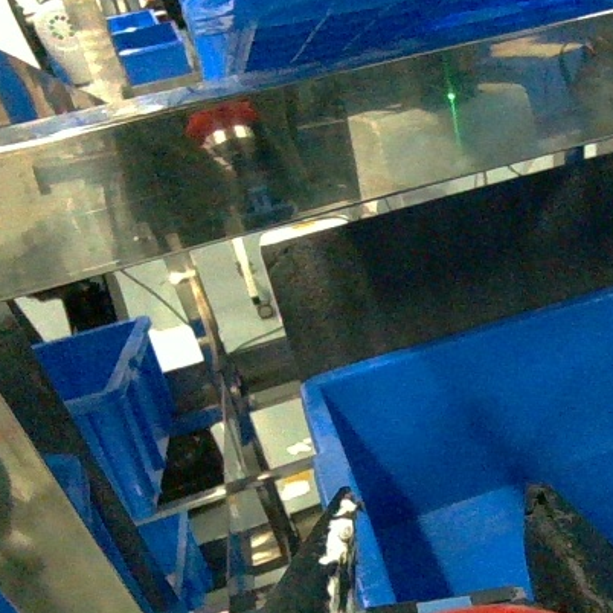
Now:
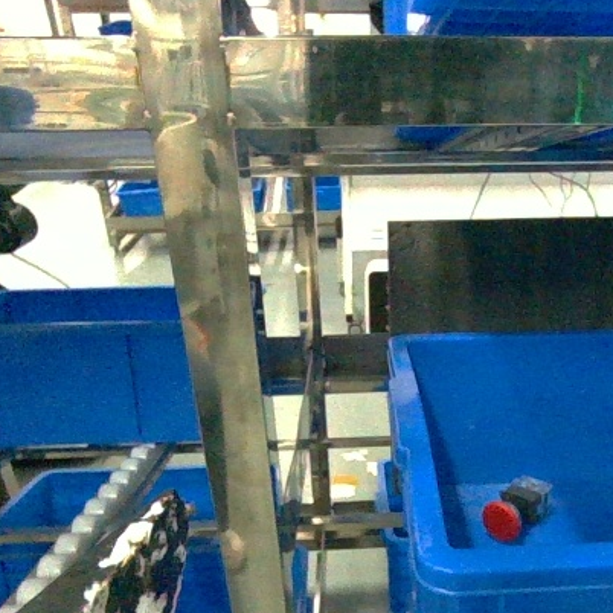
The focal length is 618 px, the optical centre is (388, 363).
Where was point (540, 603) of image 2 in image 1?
out of view
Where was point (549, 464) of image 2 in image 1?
[510, 463]
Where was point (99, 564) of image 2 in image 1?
on the gripper
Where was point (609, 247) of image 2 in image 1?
[520, 217]
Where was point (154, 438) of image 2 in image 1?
hidden
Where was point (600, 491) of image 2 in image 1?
[569, 479]
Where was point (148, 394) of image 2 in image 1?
hidden
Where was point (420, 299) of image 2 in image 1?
[322, 330]
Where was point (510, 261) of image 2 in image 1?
[414, 261]
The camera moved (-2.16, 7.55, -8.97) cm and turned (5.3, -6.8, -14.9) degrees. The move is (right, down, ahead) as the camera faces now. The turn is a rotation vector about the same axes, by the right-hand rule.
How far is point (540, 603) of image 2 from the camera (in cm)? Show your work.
Same point in image 1: out of view, so can't triangulate
Depth ~ 29.3 cm
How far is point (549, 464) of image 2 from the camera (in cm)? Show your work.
Same point in image 1: (510, 463)
Lens distortion: small
With the camera's turn undone = (510, 463) rotated by (-5.3, 6.8, 14.9) degrees = (552, 565)
Disparity in y = 565 - 464 = 101 px
Pixels from centre = 565 - 363 = 202 px
Depth = (focal length * move down - pixels from centre * move ahead) / disparity = (618 * 7.55 - 202 * (-8.97)) / 101 = (4665.9 - (-1811.94)) / 101 = 6477.84 / 101 = 64.1 cm
